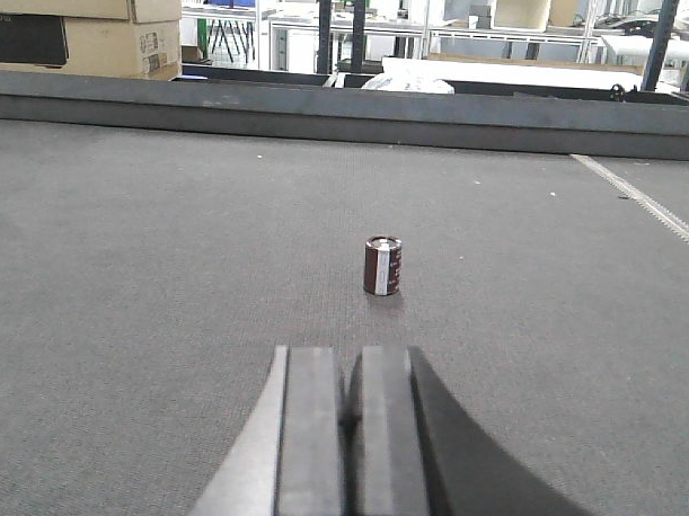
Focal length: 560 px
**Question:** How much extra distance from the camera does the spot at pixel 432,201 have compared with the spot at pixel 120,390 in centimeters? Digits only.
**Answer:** 34.2

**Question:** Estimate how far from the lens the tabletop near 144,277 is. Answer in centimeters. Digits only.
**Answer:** 48.5

